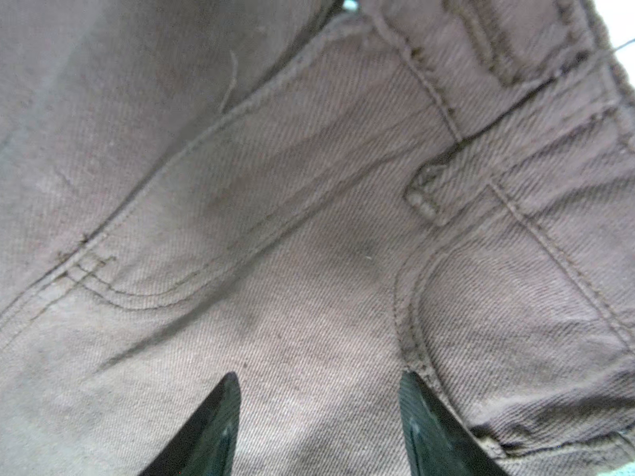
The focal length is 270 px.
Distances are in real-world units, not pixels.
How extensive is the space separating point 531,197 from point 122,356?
7.14 inches

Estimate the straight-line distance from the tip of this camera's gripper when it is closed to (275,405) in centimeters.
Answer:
5.1

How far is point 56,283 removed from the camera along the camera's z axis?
0.386ft

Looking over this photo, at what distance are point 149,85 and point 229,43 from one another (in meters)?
0.031

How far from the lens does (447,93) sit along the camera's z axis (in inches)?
3.17

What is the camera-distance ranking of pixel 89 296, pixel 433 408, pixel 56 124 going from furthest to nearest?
pixel 89 296, pixel 56 124, pixel 433 408

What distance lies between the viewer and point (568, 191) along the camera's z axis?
8.6cm

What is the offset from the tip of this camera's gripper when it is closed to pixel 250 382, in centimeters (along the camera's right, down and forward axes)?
(-3.2, 1.6, 3.4)

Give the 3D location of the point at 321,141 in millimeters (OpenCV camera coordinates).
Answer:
(1, -31, 90)

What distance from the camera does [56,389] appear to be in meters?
0.139

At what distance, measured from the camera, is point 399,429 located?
130 millimetres

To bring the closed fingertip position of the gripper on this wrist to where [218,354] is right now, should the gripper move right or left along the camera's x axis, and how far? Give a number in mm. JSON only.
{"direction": "left", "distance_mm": 45}

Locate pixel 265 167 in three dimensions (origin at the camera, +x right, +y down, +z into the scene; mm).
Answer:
(-18, -24, 95)

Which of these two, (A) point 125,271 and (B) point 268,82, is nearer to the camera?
(B) point 268,82

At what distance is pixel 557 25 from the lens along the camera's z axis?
0.073m

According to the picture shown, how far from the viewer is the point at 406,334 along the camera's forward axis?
11.3 cm

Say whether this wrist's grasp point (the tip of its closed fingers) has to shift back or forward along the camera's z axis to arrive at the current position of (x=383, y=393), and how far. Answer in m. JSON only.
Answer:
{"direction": "forward", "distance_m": 0.029}

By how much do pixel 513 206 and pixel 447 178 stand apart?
2.4cm

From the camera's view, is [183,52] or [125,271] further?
[125,271]

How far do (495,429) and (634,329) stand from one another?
6.6 centimetres

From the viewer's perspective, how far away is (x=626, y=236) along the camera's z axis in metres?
0.088

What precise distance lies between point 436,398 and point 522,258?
56 millimetres

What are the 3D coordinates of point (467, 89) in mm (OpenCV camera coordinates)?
(45, -42, 80)

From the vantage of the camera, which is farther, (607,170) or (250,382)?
(250,382)

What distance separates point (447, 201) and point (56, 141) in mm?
143

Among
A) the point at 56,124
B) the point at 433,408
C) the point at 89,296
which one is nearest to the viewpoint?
the point at 433,408

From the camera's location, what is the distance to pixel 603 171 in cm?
8.3
